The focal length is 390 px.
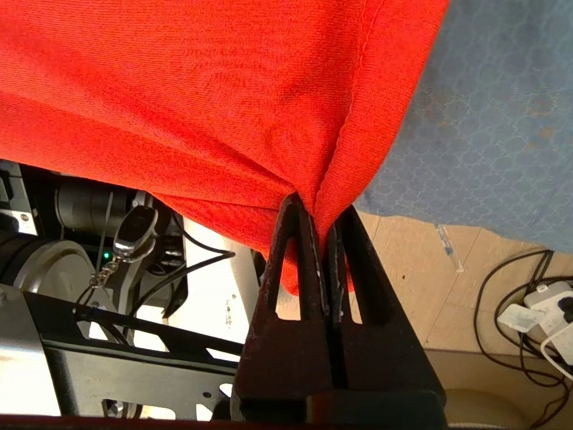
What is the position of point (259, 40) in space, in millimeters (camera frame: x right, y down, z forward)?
(-9, -54, 120)

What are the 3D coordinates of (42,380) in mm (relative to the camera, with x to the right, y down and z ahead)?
(-170, 115, 262)

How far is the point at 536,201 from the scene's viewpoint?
0.514ft

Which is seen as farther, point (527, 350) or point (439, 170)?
point (527, 350)

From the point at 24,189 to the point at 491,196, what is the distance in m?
0.657

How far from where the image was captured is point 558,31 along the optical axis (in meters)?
0.116

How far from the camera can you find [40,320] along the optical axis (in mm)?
273

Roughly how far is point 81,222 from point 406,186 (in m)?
0.588

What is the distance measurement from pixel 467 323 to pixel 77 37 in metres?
1.038

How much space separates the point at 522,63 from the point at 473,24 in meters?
0.021

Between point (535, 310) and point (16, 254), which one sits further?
point (535, 310)

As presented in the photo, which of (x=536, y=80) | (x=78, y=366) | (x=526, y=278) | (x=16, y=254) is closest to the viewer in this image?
(x=536, y=80)

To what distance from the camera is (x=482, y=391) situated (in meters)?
1.046

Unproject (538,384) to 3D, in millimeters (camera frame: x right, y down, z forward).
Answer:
(677, 456, 1029)

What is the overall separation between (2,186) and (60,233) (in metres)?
0.109

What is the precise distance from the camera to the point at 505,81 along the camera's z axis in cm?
12.6

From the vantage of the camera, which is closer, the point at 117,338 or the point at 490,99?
the point at 490,99

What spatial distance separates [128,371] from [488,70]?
269mm

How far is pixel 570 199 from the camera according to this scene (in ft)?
0.504

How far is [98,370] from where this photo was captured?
26.1 cm

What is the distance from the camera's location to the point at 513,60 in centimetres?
12.2

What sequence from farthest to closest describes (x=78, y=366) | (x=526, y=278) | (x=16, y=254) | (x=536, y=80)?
(x=526, y=278)
(x=16, y=254)
(x=78, y=366)
(x=536, y=80)

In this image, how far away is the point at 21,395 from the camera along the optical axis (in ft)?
0.882
